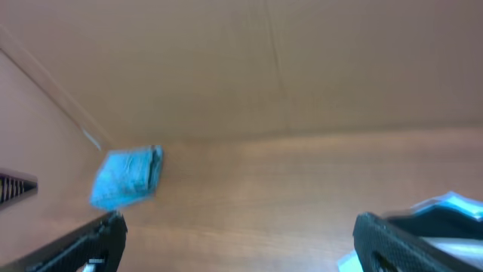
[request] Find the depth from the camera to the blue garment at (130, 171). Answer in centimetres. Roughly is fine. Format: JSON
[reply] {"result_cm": 90}
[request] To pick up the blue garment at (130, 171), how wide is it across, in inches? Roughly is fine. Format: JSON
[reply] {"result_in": 9}
